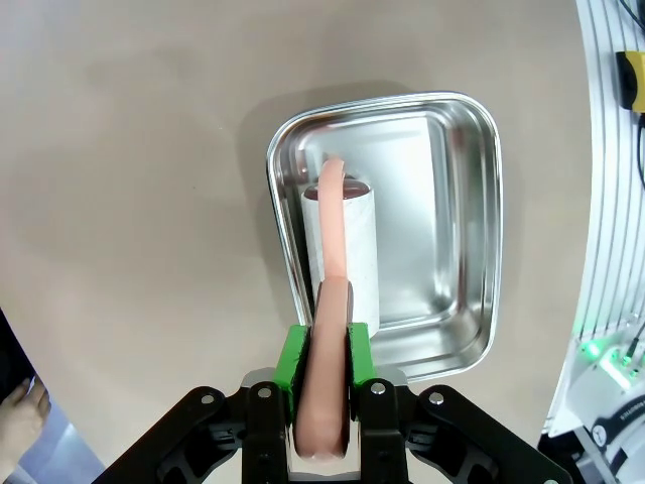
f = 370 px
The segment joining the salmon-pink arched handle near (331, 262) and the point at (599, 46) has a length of 45.6 cm.
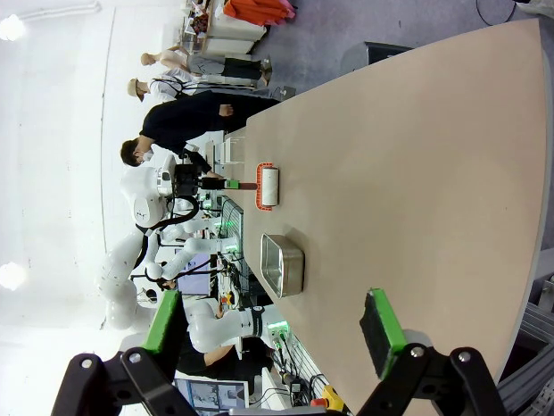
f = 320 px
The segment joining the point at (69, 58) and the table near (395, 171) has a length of 537.8 cm.
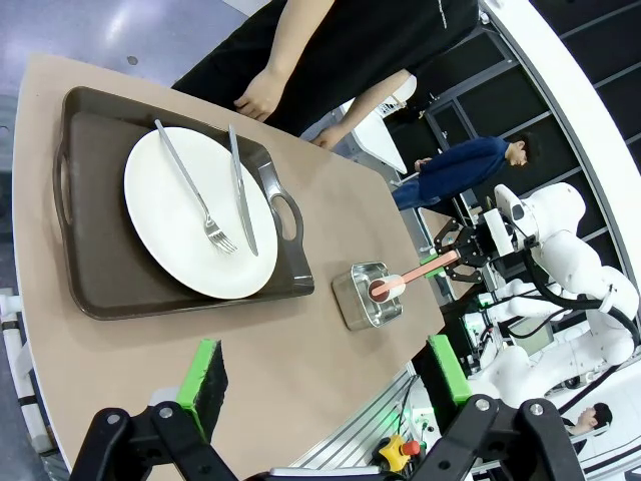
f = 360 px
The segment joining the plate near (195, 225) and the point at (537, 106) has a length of 457.0 cm.
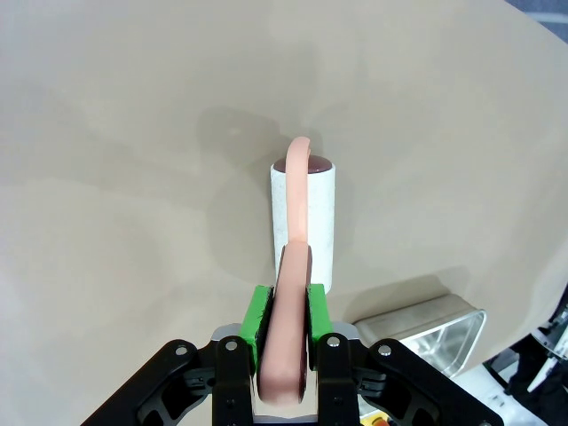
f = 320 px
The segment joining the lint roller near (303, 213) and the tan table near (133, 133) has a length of 12.6 cm.
